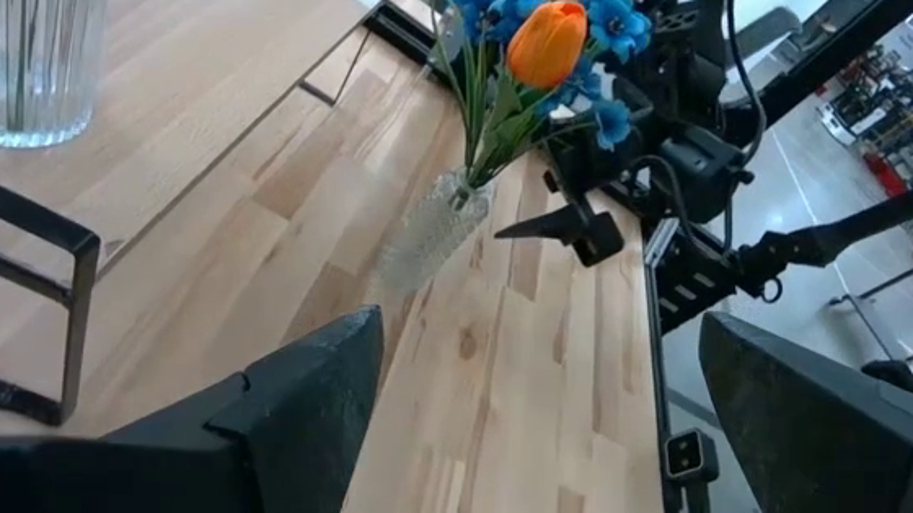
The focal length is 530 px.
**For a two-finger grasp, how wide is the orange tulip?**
33 mm.

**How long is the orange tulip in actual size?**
47 mm.

